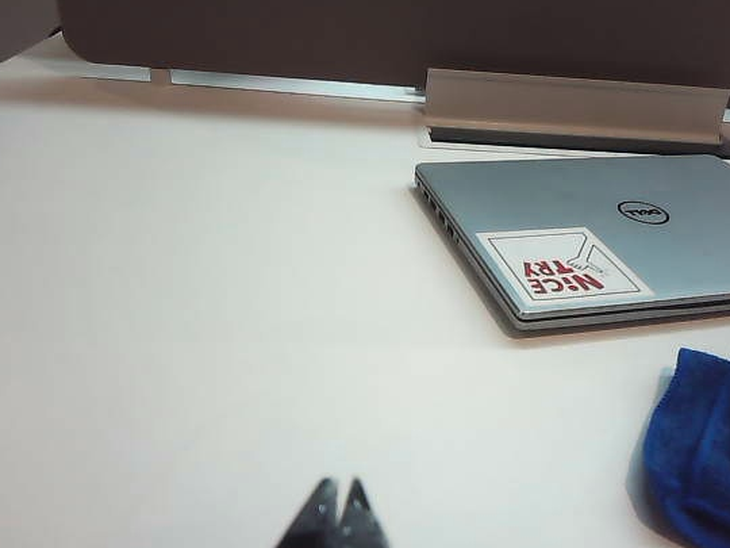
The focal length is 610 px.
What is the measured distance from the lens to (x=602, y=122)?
75.2cm

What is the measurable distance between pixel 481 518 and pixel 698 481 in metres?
0.099

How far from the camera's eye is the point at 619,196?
0.524m

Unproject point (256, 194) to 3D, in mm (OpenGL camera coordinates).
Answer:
(-93, 68, -528)

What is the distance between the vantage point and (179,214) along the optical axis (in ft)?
1.601

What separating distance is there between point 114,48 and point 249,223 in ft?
1.476

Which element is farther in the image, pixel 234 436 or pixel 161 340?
pixel 161 340

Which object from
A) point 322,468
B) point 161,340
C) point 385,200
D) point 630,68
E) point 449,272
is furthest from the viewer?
point 630,68

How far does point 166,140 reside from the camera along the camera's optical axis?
62.3 cm

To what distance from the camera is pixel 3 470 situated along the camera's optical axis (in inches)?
10.97

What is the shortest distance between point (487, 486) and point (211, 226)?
11.43 inches

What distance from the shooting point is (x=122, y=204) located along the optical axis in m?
0.496

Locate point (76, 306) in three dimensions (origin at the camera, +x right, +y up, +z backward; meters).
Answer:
(-0.172, -0.019, -0.381)

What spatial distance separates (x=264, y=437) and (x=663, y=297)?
0.264 m

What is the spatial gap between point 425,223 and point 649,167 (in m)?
0.257

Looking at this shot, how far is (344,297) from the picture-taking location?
40.2 centimetres

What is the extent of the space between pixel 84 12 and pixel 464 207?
0.568 meters

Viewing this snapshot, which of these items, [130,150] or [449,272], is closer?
[449,272]

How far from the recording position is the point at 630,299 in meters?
0.383

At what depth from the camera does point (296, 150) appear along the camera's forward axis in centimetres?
61.8

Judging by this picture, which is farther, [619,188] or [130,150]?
[130,150]

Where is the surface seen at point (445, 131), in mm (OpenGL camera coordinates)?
(95, 168, -717)

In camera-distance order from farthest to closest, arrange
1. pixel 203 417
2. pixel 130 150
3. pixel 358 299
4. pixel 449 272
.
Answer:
pixel 130 150, pixel 449 272, pixel 358 299, pixel 203 417
